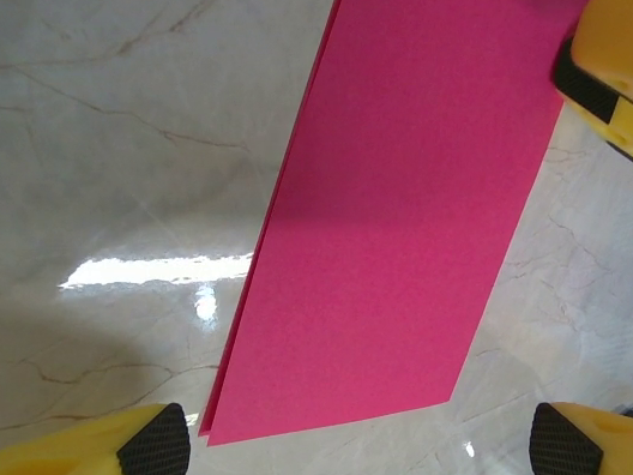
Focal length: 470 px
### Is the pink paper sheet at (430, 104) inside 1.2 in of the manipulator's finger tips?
No.

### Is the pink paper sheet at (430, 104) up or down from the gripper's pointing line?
Up.

